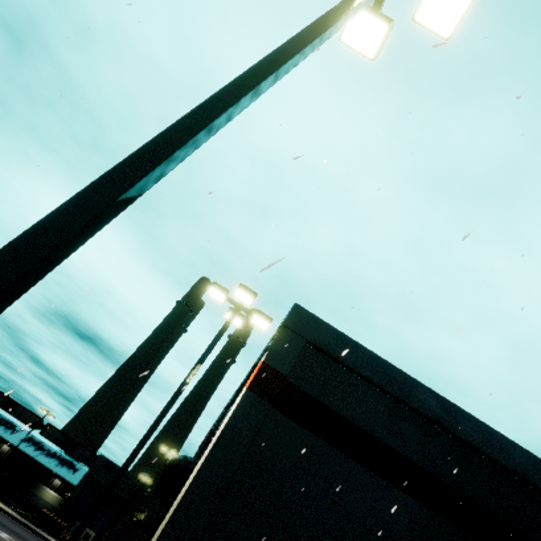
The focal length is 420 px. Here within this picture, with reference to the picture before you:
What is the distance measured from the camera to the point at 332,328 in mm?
15129

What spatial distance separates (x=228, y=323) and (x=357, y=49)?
999cm

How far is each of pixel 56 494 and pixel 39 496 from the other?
220 cm

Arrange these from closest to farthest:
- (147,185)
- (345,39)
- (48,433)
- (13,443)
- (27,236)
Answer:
(27,236) < (147,185) < (345,39) < (13,443) < (48,433)

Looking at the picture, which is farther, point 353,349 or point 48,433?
point 48,433

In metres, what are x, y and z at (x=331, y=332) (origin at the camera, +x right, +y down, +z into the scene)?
(2.21, 2.14, 15.04)

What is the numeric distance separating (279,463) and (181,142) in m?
11.9

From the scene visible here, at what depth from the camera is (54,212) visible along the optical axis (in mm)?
2364

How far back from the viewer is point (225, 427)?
12.8 metres

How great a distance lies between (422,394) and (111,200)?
14.5 meters

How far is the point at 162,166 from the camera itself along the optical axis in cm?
275

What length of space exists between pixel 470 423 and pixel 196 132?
15.2m

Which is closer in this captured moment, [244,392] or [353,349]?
[244,392]

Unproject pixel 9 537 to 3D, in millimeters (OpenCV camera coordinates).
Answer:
(-19197, 19760, 36108)

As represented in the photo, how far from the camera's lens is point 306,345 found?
1485cm

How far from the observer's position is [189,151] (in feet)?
9.81

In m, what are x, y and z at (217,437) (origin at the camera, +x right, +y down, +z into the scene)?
(-1.39, 4.60, 12.59)

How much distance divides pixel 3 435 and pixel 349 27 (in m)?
77.4

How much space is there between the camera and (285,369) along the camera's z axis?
1403 cm

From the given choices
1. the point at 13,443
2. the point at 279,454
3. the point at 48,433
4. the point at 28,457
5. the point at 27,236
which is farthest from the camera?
the point at 48,433

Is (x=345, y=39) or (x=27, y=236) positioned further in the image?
(x=345, y=39)

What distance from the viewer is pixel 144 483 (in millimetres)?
67071

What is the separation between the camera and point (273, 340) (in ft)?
48.5
